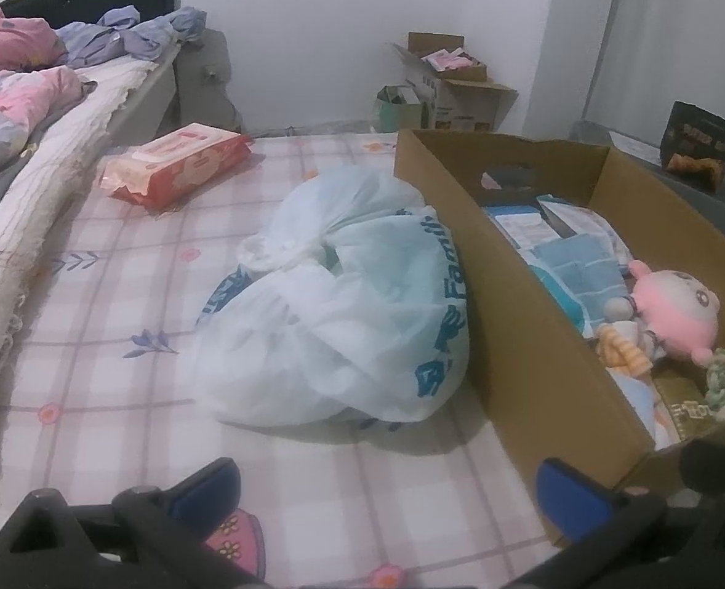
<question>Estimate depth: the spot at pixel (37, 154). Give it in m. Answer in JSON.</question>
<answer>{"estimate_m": 0.586}</answer>
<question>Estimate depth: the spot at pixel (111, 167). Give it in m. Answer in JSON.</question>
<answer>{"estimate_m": 0.523}</answer>
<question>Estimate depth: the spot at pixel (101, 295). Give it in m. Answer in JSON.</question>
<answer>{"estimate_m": 0.393}</answer>
